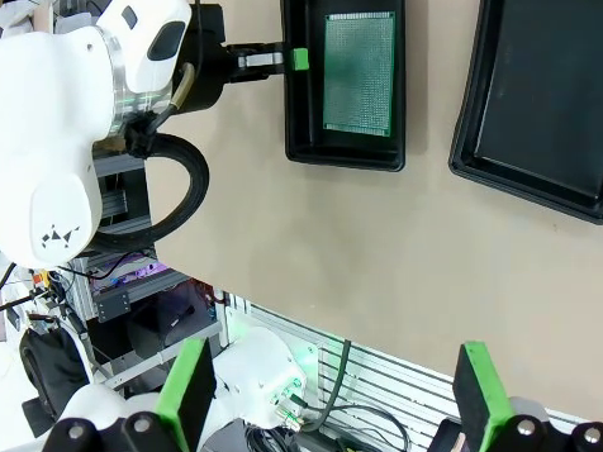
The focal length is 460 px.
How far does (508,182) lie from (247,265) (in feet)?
1.24

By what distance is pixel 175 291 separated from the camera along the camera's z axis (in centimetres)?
245.9

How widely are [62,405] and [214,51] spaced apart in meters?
1.74

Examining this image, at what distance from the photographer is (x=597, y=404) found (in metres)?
0.34

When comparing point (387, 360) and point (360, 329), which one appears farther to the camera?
point (387, 360)

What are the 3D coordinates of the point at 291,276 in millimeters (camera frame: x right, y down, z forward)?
(-12, 63, 564)

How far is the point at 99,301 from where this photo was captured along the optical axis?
166.1 cm

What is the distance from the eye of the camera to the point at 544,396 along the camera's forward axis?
37.8 cm

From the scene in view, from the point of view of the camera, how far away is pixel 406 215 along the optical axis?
1.430 ft

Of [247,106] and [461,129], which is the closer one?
[461,129]

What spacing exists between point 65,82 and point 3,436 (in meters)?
3.08

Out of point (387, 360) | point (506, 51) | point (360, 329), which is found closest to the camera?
point (506, 51)

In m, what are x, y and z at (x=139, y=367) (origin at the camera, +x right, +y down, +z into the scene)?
(-0.757, 0.656, 1.955)

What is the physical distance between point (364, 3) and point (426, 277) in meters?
0.28

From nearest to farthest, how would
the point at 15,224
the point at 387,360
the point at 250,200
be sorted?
the point at 15,224 < the point at 250,200 < the point at 387,360

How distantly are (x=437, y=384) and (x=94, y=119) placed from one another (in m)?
0.58

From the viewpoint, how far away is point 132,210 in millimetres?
2178

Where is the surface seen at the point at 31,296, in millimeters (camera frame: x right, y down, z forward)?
(-1280, 332, 1865)

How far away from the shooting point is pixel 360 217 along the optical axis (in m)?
0.47

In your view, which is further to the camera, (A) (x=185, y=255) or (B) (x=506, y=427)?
(A) (x=185, y=255)

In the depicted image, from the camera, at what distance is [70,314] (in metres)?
1.67

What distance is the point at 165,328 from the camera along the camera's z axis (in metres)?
2.43

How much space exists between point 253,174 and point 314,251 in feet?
0.41
